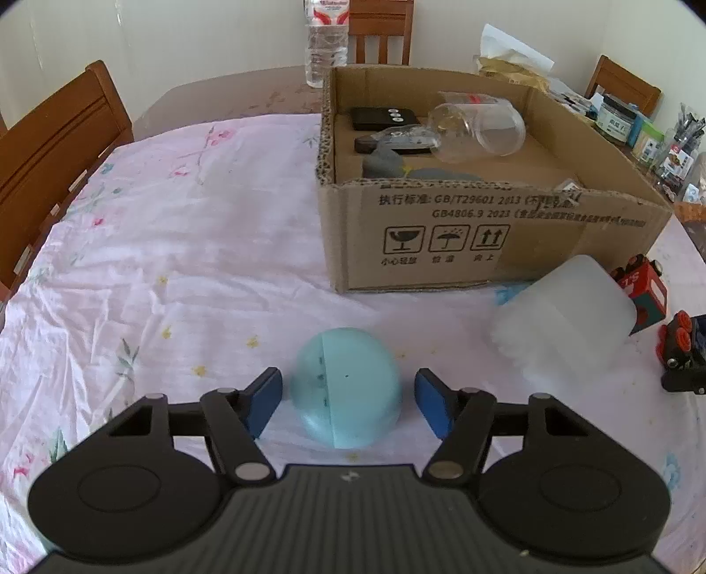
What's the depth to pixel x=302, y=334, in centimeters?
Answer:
17.5
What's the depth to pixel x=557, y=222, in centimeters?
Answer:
15.1
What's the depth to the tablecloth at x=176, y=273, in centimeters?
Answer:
19.5
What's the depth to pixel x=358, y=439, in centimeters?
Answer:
12.7
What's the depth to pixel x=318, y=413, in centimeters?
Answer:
12.8
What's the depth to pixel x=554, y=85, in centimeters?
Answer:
90.0
